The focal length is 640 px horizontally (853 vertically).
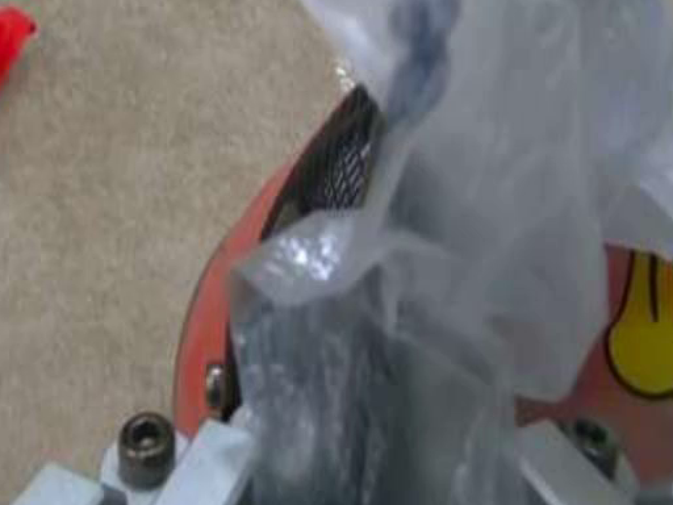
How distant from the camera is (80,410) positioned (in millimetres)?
418

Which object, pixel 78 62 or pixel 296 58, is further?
pixel 296 58

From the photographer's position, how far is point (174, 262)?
48.7cm

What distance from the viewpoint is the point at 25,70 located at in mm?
497

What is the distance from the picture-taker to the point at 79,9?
0.540 meters

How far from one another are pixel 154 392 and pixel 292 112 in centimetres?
23.9

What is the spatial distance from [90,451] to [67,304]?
0.082 m

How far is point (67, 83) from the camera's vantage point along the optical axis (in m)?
0.509

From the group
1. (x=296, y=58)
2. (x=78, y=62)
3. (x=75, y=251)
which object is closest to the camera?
(x=75, y=251)

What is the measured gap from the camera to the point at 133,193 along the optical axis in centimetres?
49.6

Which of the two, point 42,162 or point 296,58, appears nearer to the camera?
point 42,162

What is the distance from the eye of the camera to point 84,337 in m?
0.438

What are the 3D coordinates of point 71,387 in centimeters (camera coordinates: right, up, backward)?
(-18.1, -6.9, -42.1)

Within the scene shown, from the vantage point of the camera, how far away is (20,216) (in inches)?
17.69

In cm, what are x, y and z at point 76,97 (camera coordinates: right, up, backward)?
(-21.4, 9.5, -50.7)

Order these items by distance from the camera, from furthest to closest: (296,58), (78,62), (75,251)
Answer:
(296,58) → (78,62) → (75,251)

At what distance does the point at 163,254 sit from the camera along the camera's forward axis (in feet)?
1.595

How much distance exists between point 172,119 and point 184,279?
0.377ft

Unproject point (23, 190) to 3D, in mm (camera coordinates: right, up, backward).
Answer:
(-235, 35, -458)

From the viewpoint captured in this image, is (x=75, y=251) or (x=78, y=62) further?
(x=78, y=62)

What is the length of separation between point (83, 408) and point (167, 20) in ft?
0.932

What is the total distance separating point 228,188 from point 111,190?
0.315 ft

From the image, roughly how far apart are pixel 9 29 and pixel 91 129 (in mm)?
83
